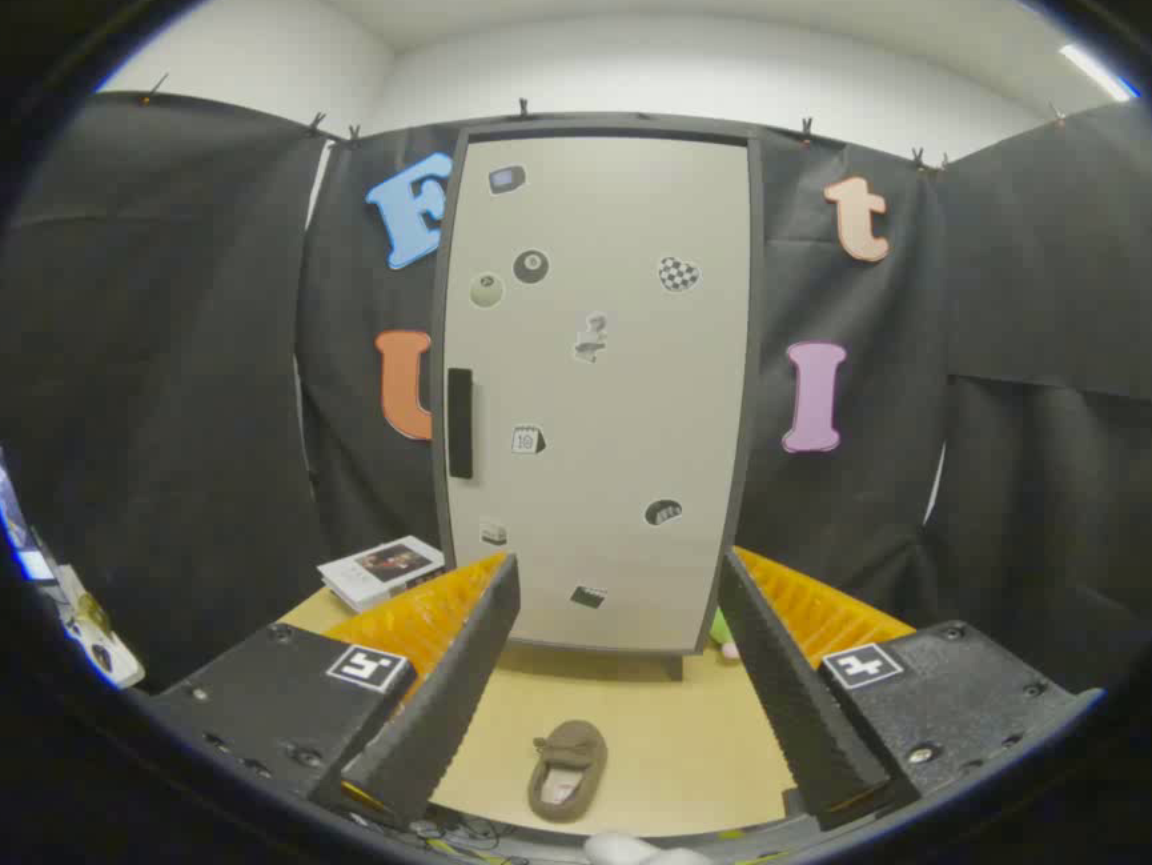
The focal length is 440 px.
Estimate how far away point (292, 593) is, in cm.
90.2
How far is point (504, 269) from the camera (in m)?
0.483
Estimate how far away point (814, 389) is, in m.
1.012
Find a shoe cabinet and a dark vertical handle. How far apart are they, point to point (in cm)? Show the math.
Shoe cabinet: pixel (597, 385), depth: about 49.9 cm
Dark vertical handle: pixel (460, 423), depth: about 51.3 cm
Gap in the image plane: about 17.7 cm
Depth gap = 51.3 - 49.9 = 1.4 cm
Distance = sqrt(gap in the image plane^2 + depth gap^2) = sqrt(17.7^2 + 1.4^2) = 17.8 cm
